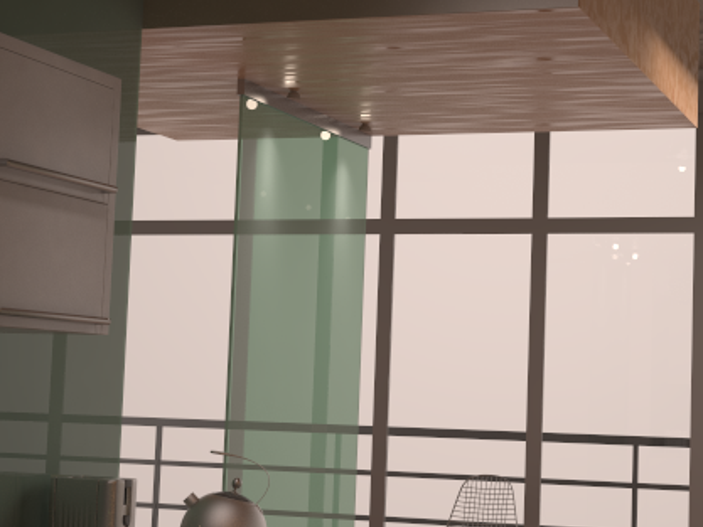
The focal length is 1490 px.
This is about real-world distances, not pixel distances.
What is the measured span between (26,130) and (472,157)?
5.67 metres

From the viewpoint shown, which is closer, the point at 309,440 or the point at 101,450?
the point at 101,450

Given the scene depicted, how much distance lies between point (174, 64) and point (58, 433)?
167 cm

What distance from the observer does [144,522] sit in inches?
398

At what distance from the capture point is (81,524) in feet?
15.2

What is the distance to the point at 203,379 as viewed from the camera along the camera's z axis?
10032 millimetres

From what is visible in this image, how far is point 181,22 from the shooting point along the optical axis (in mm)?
5200

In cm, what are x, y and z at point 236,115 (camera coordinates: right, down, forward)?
(-51, -67, 685)

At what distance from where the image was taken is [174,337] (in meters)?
10.1

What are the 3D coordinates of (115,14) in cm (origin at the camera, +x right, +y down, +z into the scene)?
(-79, -84, 510)

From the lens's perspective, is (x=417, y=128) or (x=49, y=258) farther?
(x=417, y=128)

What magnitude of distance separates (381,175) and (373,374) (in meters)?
1.28

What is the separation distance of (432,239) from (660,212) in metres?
1.48

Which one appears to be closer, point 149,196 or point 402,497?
point 402,497

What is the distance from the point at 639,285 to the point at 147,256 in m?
3.41

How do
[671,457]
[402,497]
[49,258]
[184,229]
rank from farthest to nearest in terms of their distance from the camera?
[184,229], [402,497], [671,457], [49,258]

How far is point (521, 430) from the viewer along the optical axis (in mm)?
9132

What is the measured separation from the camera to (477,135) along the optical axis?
30.9 ft

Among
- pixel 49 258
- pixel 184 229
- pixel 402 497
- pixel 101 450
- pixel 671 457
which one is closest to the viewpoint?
pixel 49 258

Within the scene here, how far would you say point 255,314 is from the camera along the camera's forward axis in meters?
6.13

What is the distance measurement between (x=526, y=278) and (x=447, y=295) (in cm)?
53

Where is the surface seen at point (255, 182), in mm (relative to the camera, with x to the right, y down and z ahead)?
(-386, -329, 6124)

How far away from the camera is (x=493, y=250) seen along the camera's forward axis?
9316 millimetres
